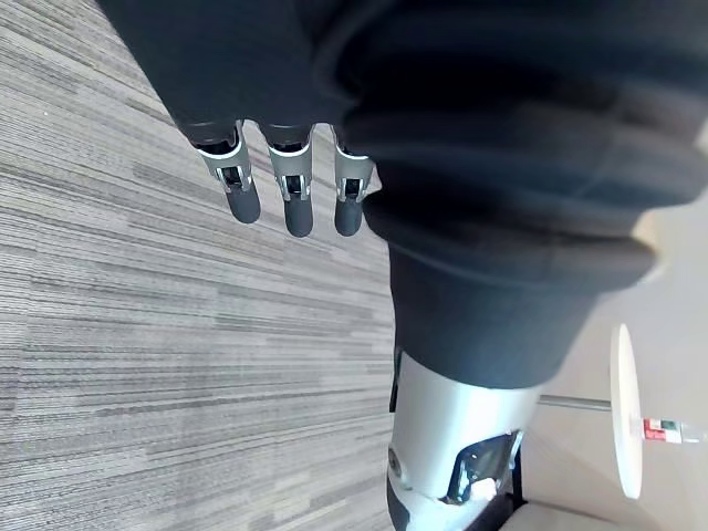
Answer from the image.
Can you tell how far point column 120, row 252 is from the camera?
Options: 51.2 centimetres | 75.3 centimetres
51.2 centimetres

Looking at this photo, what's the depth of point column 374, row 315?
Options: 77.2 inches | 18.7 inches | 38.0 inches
38.0 inches

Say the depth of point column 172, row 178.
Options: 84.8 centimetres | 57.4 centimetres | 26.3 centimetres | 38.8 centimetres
57.4 centimetres

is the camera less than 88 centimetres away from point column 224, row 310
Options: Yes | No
Yes

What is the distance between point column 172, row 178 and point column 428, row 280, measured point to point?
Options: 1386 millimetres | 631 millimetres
631 millimetres

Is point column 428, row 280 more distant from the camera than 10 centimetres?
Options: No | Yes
No

